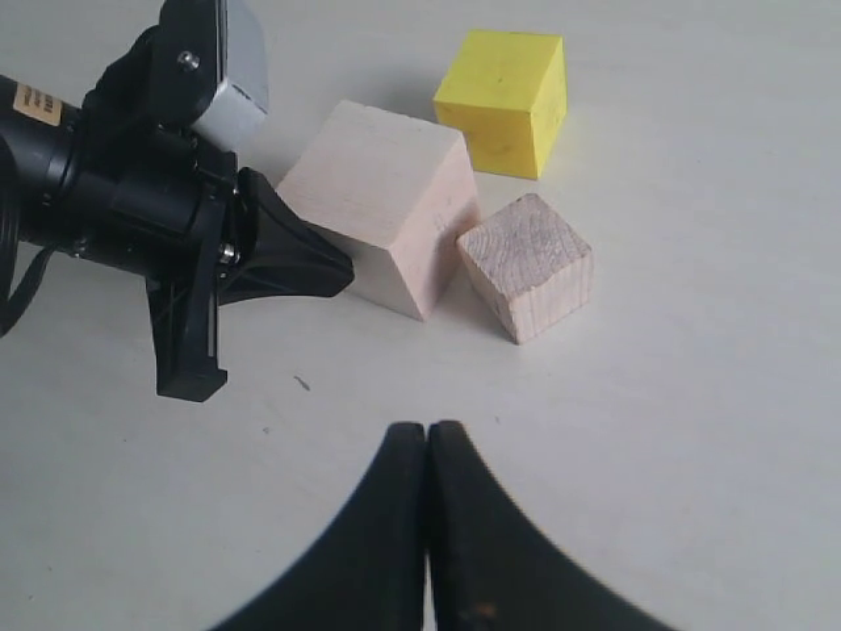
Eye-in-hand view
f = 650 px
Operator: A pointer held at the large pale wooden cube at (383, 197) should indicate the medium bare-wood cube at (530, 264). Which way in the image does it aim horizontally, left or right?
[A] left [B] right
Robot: B
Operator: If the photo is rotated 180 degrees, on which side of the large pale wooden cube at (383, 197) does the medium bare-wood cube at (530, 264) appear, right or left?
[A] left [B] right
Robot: A
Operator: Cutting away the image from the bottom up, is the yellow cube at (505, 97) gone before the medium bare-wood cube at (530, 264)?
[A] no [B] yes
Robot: A
